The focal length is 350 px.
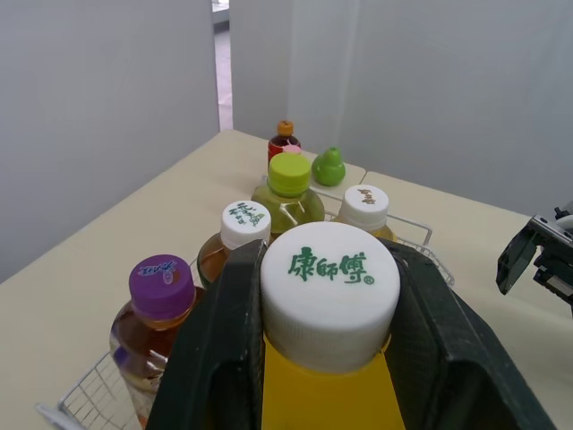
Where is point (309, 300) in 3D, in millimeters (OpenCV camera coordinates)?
(4, 17, 71)

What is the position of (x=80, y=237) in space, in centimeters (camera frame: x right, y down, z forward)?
(-35.2, 3.7, 59.1)

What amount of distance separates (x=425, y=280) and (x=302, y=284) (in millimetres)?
25

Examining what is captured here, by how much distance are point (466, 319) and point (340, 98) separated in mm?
1111

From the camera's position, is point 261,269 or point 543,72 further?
point 543,72

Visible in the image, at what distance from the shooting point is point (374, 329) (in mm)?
69

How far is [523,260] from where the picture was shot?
289 millimetres

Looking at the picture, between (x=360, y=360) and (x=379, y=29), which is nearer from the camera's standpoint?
(x=360, y=360)

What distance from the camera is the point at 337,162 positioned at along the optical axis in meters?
0.67

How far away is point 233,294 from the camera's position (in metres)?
0.07

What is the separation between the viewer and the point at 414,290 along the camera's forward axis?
7.0 centimetres

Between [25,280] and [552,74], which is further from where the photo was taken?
[552,74]

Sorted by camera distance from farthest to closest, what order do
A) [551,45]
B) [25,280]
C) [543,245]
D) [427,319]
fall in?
[551,45] > [25,280] > [543,245] > [427,319]

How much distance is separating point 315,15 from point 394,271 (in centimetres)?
94.0

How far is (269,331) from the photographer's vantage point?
0.255ft

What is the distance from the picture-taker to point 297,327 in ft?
0.23

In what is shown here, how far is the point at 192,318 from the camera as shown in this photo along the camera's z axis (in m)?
0.07

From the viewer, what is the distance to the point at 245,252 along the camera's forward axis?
3.31 inches

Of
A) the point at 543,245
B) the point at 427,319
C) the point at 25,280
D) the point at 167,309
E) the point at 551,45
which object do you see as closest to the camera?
the point at 427,319

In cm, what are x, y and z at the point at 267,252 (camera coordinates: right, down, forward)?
(-0.5, 0.8, 8.3)

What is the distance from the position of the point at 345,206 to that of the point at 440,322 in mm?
272

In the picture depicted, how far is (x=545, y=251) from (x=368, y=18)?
850mm
